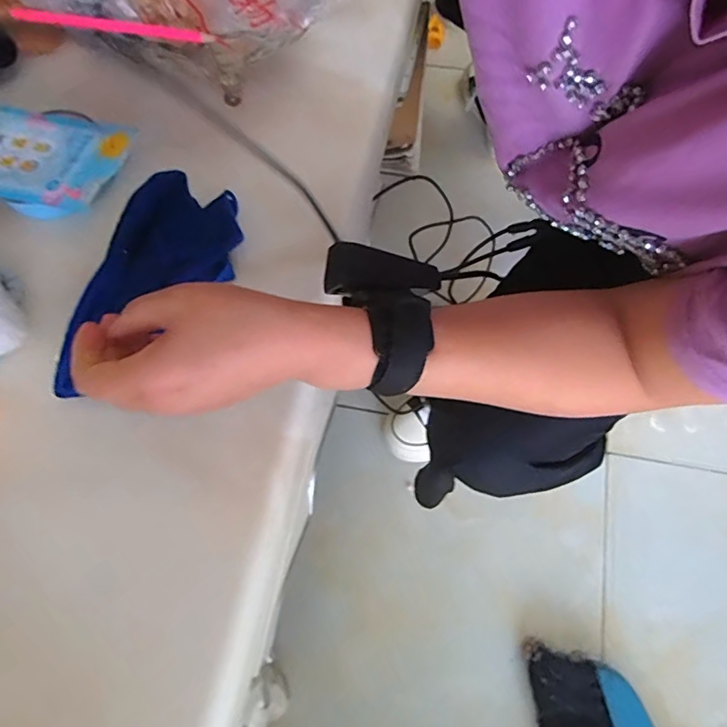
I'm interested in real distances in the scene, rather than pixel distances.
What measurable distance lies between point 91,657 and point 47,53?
53.2 cm

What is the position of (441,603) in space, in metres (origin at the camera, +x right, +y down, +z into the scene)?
(0.116, 0.335, 0.744)

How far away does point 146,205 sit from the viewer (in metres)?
0.390

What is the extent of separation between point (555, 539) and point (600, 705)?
19.5cm

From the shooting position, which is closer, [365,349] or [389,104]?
[365,349]

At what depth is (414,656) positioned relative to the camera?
0.733m

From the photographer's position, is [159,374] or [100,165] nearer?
[159,374]

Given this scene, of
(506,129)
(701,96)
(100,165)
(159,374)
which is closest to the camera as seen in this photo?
(701,96)

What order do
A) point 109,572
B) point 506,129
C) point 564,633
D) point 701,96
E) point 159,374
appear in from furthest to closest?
point 564,633, point 109,572, point 506,129, point 159,374, point 701,96

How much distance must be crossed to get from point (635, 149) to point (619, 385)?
133mm

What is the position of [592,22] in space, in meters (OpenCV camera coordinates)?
(0.103, -0.153, 0.202)

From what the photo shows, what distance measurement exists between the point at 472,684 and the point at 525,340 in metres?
0.628

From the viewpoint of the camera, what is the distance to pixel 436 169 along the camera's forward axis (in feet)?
3.322

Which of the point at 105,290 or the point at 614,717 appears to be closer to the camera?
the point at 105,290

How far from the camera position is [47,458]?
0.392 meters

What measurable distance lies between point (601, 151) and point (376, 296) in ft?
0.491

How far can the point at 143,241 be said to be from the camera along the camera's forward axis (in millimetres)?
385

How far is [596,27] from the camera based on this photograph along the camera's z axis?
204mm

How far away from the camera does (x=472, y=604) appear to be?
2.428 feet

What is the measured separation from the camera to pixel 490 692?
0.706 meters

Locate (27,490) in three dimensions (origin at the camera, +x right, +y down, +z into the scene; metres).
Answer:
(-0.231, 0.085, 0.384)

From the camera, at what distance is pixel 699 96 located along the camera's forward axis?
0.183 meters

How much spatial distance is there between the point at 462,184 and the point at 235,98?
2.132 feet
